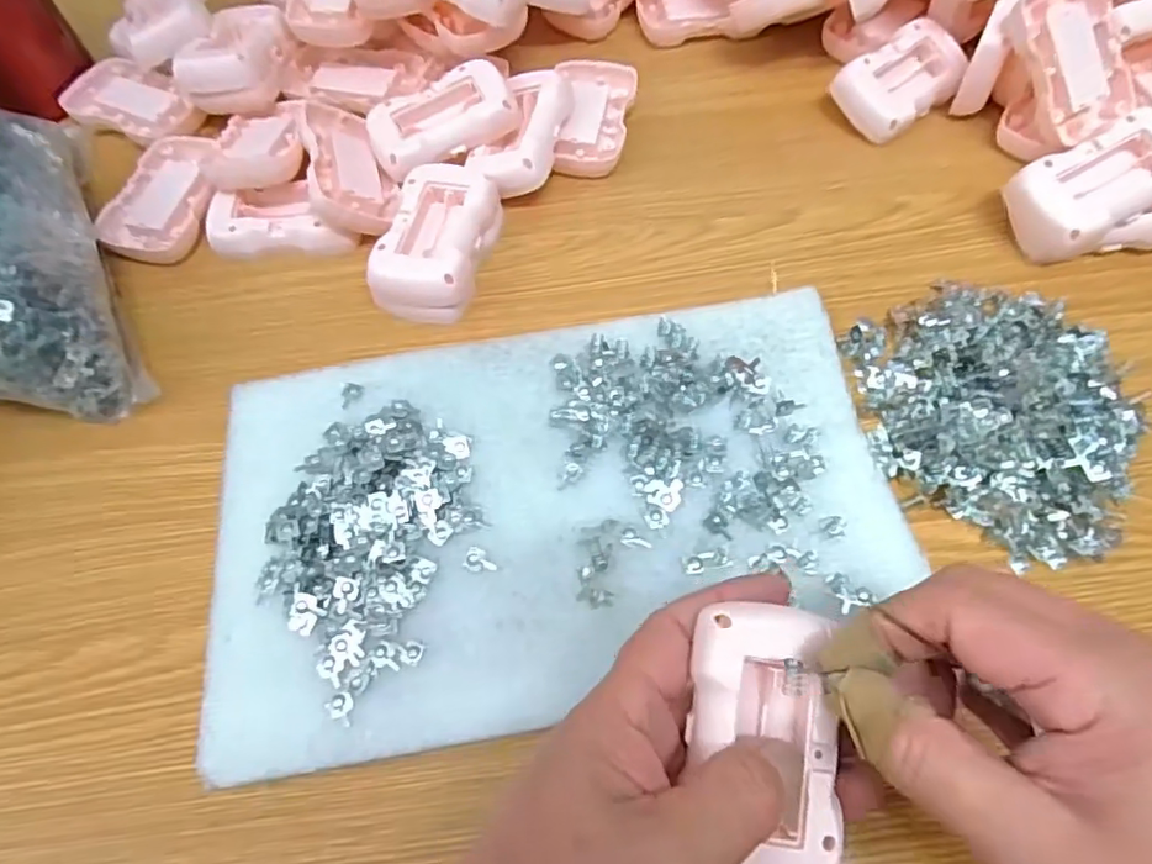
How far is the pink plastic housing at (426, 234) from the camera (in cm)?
38.4
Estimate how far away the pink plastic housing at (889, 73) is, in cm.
43.7
